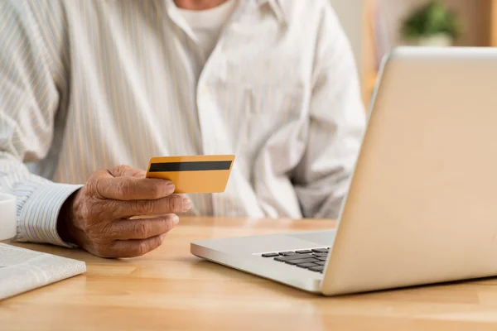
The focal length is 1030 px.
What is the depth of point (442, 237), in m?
0.942
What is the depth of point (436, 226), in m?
0.932
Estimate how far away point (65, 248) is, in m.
1.192
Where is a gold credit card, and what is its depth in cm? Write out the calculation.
Position in the image: (193, 172)
Edges: (147, 170), (229, 173)
Size in pixels = √((229 − 147)² + (173 − 170)²) = 82 px
Physical size ≈ 8.3 cm
Distance = focal length × physical size ÷ size in pixels = 1030 × 8.3 ÷ 82 = 104.3 cm
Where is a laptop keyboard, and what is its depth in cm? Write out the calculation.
Position in the image: (302, 258)
Edges: (262, 256), (325, 259)
Size in pixels = √((325 − 262)² + (259 − 256)²) = 63 px
Physical size ≈ 6.3 cm
Distance = focal length × physical size ÷ size in pixels = 1030 × 6.3 ÷ 63 = 103.0 cm
